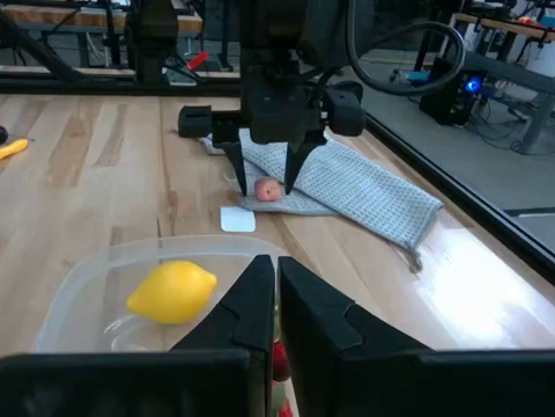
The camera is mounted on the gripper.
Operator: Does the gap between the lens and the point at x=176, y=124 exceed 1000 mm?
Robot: no
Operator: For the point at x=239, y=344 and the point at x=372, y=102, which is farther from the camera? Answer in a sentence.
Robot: For the point at x=239, y=344 versus the point at x=372, y=102, the deeper object is the point at x=372, y=102.
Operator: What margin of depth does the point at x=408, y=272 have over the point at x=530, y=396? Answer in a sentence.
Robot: In this image, the point at x=408, y=272 is behind the point at x=530, y=396 by roughly 328 mm.
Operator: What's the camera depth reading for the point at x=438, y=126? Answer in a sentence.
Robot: The depth of the point at x=438, y=126 is 3508 mm.
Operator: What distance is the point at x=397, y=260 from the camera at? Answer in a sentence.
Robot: The image puts the point at x=397, y=260 at a depth of 380 mm.
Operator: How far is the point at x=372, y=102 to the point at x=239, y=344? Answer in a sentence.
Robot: The straight-line distance between the point at x=372, y=102 and the point at x=239, y=344 is 4103 mm.
